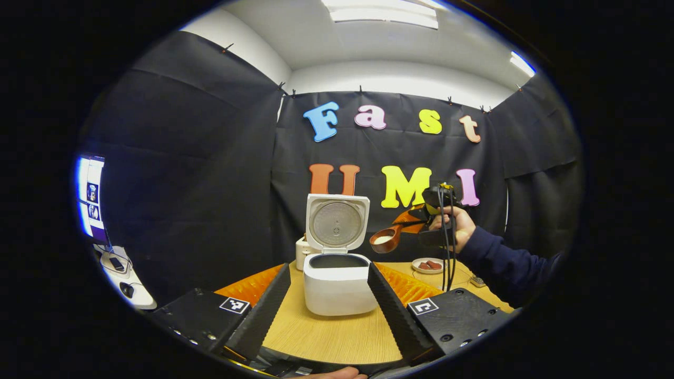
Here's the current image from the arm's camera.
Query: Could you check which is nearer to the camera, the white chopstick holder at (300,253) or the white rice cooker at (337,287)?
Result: The white rice cooker
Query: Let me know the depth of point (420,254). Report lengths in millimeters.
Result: 887 mm
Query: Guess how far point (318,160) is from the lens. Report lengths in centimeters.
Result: 108.0 cm
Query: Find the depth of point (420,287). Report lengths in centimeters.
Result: 8.8 cm
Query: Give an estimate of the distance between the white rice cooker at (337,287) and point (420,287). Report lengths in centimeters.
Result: 30.0 cm
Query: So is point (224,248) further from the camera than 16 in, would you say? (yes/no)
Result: Yes
